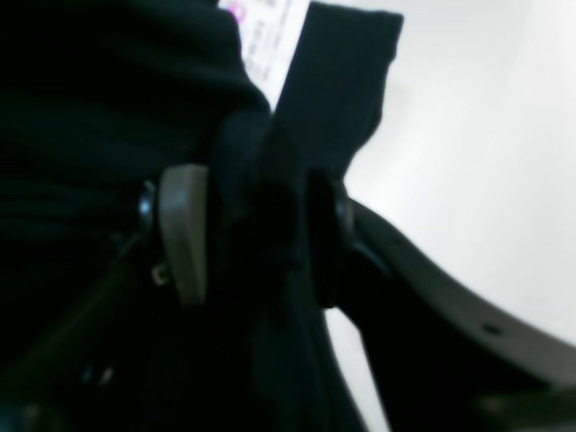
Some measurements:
Input: Along the viewing direction, how far away is point (414,102)? [centimetres] No need to be exact. Number only.
Output: 17
Input: which one is more distant point (365,172) or point (182,140)
Output: point (365,172)
Input: does the camera sit more than 40 centimeters from point (481,81)
Answer yes or no.
Output: No
Input: If you measured from the camera, would point (54,98) or point (554,249) be closer?
Output: point (54,98)
